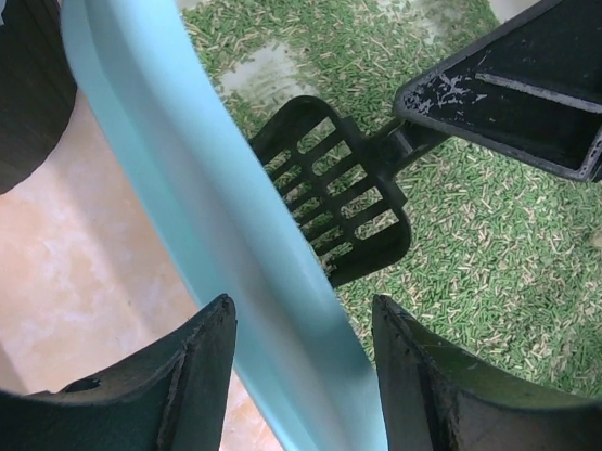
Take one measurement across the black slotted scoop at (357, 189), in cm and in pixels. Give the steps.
Real size ≈ 9.7 cm
Edge pixels: (303, 97), (398, 260)
Size in the image = √((398 - 303)² + (260 - 97)²) = 189 px
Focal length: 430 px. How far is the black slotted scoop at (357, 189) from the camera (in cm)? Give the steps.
Distance from the camera = focal length × real size / size in the image = 430 × 9.7 / 189 = 22.1 cm
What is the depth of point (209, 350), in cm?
10.9
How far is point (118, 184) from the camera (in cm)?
27.1
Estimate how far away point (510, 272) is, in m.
0.298
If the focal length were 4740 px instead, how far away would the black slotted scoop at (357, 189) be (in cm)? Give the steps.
Distance from the camera = focal length × real size / size in the image = 4740 × 9.7 / 189 = 243.3 cm
